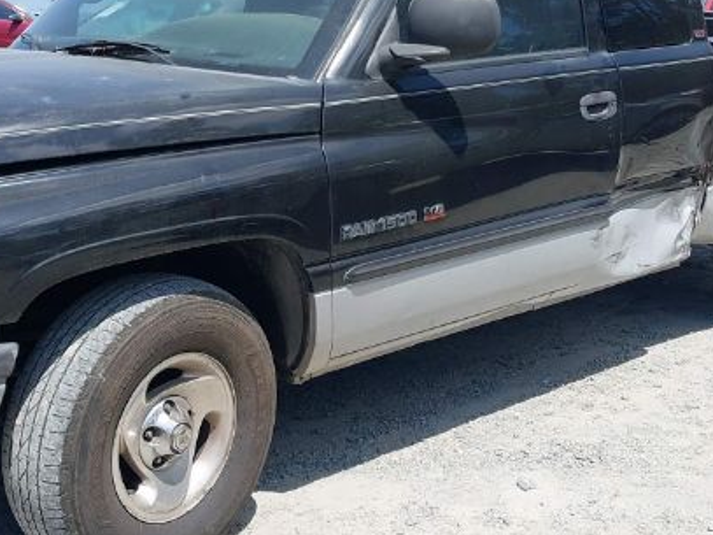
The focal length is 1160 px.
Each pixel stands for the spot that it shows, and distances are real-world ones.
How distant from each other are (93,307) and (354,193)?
3.06 ft

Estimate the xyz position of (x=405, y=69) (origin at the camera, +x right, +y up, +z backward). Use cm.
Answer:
(16, 64, -373)

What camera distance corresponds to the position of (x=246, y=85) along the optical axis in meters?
3.46

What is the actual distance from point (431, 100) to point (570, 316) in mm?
2466

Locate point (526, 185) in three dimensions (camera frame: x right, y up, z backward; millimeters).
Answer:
(604, 295, -4187)

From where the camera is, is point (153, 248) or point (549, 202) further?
point (549, 202)

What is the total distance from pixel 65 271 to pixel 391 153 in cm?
120

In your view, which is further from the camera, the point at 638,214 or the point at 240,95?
the point at 638,214

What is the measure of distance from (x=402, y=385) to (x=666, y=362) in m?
1.27

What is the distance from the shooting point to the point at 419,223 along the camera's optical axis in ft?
12.5

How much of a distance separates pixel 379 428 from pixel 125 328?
166cm

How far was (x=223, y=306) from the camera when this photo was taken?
10.8ft

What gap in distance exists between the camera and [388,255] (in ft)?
12.2

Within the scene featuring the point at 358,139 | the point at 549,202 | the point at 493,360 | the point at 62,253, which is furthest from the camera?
the point at 493,360

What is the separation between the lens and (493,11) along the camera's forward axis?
11.9ft

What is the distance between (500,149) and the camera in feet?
13.3

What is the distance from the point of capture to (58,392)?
2947 mm

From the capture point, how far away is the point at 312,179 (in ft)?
11.4

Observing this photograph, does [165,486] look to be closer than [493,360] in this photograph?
Yes

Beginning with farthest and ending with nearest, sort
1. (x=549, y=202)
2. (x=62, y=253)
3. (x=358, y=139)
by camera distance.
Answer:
1. (x=549, y=202)
2. (x=358, y=139)
3. (x=62, y=253)

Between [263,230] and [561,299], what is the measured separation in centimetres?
166

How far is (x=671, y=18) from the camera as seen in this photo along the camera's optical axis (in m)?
4.90

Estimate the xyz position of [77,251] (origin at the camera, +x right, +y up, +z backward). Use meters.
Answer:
(-0.72, 0.04, -2.93)
